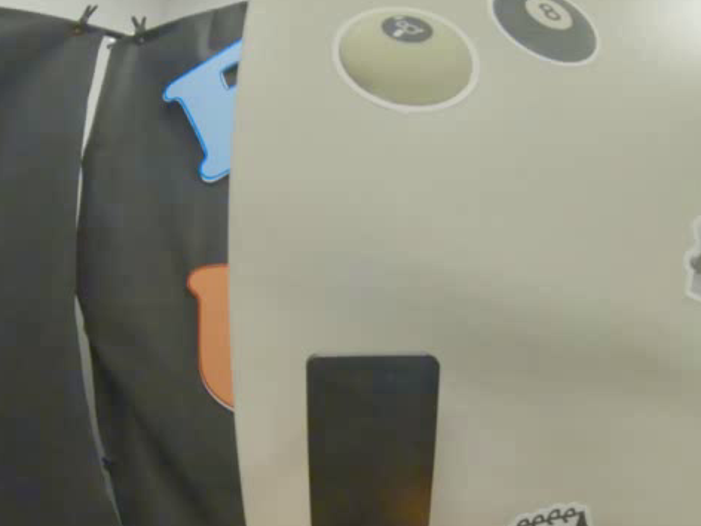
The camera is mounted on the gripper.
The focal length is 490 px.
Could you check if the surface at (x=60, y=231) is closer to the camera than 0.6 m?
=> no
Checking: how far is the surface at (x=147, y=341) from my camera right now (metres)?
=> roughly 0.880 m
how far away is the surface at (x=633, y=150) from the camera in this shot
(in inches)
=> roughly 6.7 in
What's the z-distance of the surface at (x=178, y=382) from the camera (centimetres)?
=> roughly 85.3 cm
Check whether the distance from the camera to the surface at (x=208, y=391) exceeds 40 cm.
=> yes
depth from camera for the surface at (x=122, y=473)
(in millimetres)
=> roughly 886 mm
